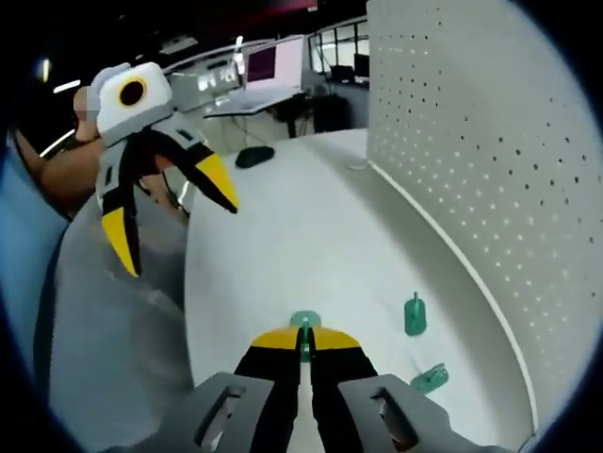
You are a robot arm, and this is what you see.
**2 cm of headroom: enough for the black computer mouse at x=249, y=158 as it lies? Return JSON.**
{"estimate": false}

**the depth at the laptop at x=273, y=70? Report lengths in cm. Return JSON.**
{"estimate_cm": 59}

